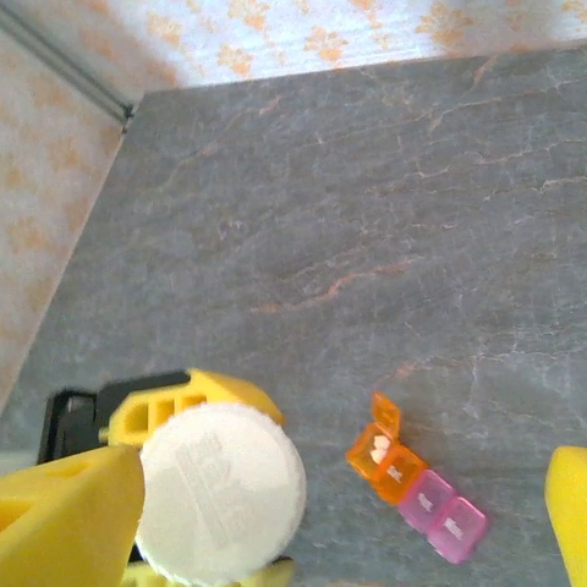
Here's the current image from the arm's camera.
Question: How far ahead along the tool axis is the white domed cap at (223, 470) from the TCP, in metres?
Answer: 0.015 meters.

Question: need to line up on the white domed cap at (223, 470), how much each way
Options: 0.029 meters left, then 0.016 meters down | 0.029 meters right, then 0.016 meters down
Answer: 0.029 meters left, then 0.016 meters down

